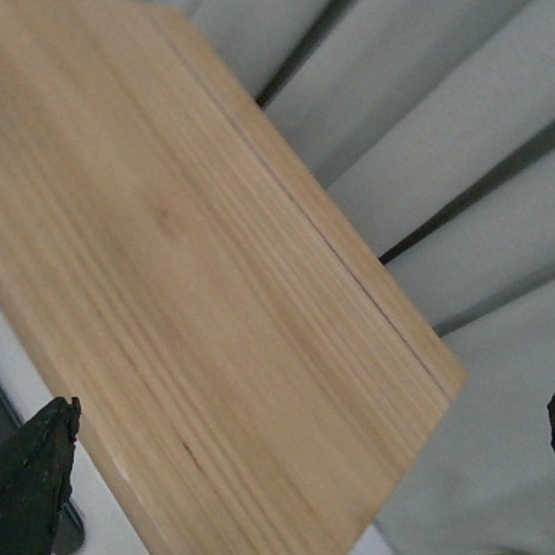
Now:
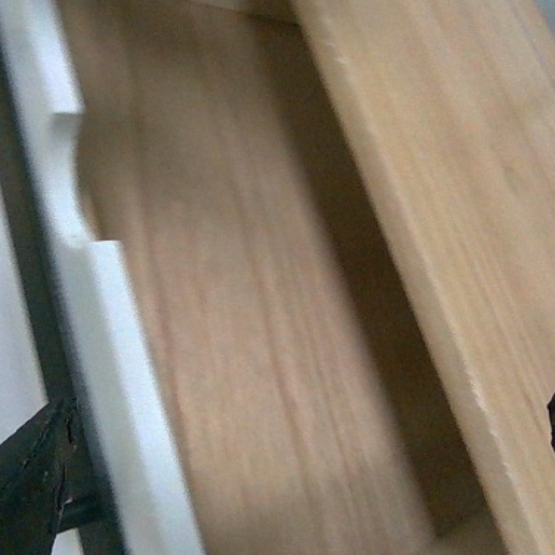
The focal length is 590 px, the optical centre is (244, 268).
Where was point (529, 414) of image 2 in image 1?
[193, 469]
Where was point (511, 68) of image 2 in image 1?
[174, 113]
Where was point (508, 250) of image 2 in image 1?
[166, 304]
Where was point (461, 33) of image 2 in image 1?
[109, 93]
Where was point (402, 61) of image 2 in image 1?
[25, 143]
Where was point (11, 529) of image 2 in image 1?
on the gripper
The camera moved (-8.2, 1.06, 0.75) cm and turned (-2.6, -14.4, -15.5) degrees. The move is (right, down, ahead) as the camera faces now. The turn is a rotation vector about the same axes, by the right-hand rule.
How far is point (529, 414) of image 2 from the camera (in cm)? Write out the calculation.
Match in image 1: (193, 469)
Lens distortion: small
Without the rotation = (193, 469) rotated by (2.6, 14.4, 15.5) degrees = (292, 439)
Disparity in x = 292 - 529 = -237 px
Pixels from centre = 292 - 244 = 48 px
Depth = (focal length * move right - pixels from centre * move ahead) / disparity = (590 * (-8.2) - 48 * 0.75) / (-237) = (-4838 - 36) / (-237) = -4874 / (-237) = 20.6 cm
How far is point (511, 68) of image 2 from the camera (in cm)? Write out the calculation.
Match in image 1: (174, 113)
Lens distortion: small
Without the rotation = (174, 113) rotated by (2.6, 14.4, 15.5) degrees = (370, 89)
Disparity in x = 370 - 511 = -141 px
Pixels from centre = 370 - 244 = 126 px
Depth = (focal length * move right - pixels from centre * move ahead) / disparity = (590 * (-8.2) - 126 * 0.75) / (-141) = (-4838 - 94.5) / (-141) = -4932.5 / (-141) = 35.0 cm
